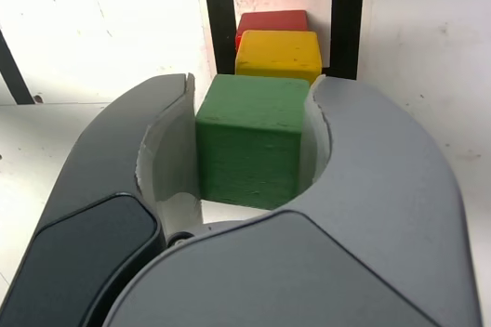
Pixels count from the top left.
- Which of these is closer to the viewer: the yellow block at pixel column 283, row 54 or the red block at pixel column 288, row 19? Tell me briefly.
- The yellow block is closer.
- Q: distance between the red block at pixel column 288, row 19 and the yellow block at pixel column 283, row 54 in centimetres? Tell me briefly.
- Approximately 5.5 centimetres.
